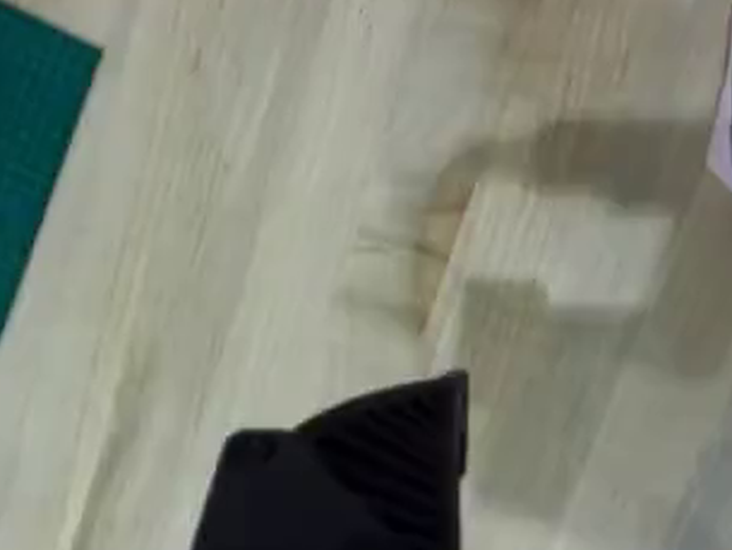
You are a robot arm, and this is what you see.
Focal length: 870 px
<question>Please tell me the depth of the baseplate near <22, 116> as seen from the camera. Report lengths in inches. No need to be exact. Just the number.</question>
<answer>18</answer>
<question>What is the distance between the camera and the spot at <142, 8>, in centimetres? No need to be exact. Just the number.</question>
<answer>44</answer>
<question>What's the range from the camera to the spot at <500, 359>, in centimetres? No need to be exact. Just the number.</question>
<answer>40</answer>
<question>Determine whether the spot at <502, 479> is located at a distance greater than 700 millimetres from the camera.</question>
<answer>No</answer>
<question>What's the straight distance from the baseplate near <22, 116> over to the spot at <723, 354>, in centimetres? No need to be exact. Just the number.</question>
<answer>36</answer>
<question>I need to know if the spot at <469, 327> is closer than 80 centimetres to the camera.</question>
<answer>Yes</answer>
